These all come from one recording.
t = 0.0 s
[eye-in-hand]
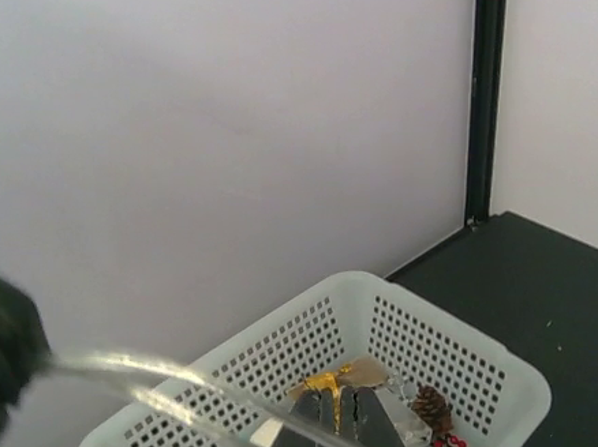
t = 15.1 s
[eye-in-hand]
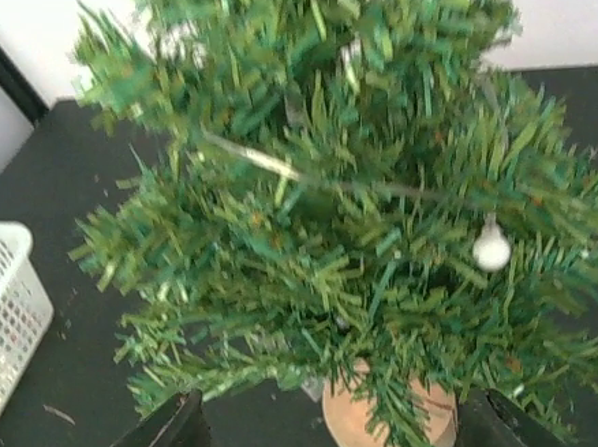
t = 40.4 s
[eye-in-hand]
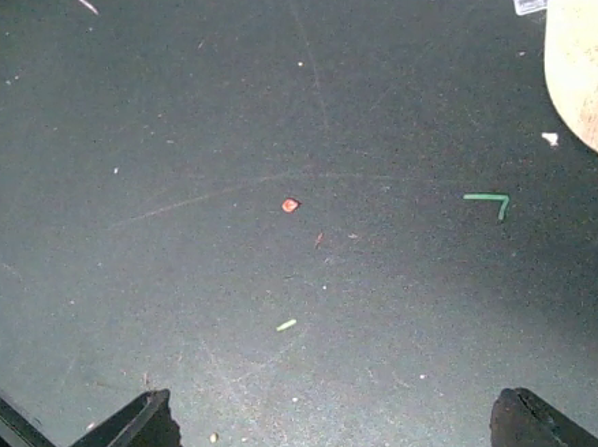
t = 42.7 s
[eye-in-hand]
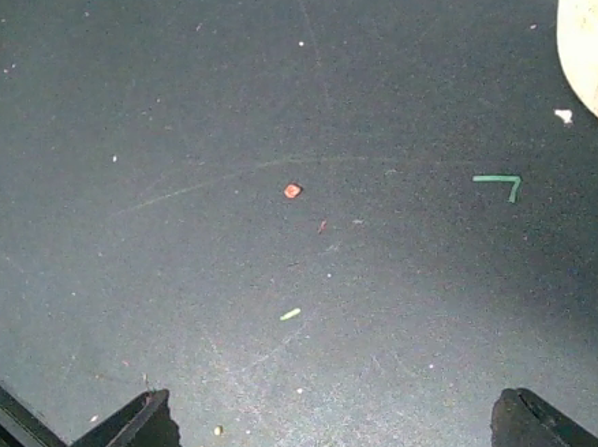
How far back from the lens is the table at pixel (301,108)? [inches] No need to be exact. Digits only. 9
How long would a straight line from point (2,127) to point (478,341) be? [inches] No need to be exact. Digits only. 11
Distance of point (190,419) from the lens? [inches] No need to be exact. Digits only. 9
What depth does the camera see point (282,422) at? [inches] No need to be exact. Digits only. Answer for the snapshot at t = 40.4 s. 9
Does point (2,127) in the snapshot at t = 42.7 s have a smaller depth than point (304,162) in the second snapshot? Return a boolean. false
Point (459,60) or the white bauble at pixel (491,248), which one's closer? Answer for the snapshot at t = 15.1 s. point (459,60)
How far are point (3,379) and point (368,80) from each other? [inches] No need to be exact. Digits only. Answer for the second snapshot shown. 20
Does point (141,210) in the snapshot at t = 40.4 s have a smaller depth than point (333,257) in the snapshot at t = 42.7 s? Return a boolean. false
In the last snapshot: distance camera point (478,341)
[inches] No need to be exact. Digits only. 7
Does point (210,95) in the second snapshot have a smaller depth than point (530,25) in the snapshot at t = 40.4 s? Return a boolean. true
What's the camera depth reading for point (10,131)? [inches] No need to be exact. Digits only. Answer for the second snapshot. 35
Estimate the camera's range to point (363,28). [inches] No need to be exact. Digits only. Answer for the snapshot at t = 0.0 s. 24
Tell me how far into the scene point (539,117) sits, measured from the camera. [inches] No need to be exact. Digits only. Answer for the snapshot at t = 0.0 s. 29
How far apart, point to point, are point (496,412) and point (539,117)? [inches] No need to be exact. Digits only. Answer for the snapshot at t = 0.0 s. 17
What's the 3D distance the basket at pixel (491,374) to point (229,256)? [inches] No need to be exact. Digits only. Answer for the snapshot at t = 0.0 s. 12
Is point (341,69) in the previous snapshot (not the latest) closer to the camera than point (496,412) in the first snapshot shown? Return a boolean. true
